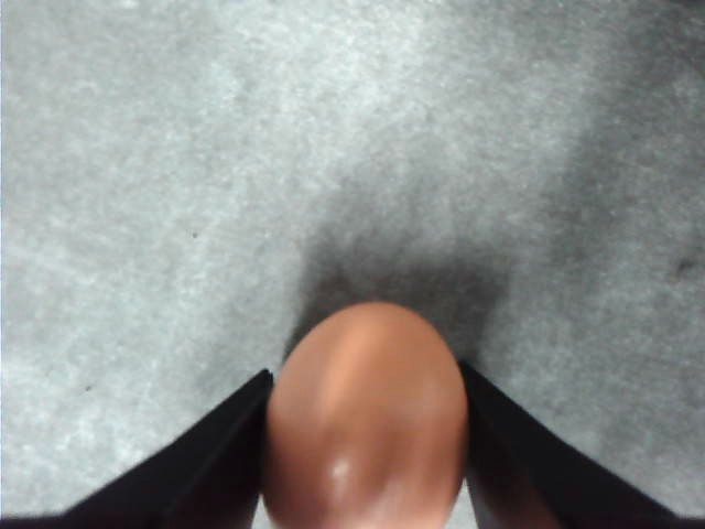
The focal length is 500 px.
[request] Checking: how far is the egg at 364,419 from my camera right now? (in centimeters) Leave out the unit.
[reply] 8.5
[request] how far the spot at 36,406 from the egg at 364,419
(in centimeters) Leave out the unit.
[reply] 10.5
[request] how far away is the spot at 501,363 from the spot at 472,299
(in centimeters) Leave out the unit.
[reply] 1.7
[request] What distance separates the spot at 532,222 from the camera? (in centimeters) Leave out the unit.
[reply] 11.9
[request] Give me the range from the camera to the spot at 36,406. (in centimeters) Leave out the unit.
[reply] 13.8
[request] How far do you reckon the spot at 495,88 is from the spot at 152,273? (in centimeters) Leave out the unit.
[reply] 9.9
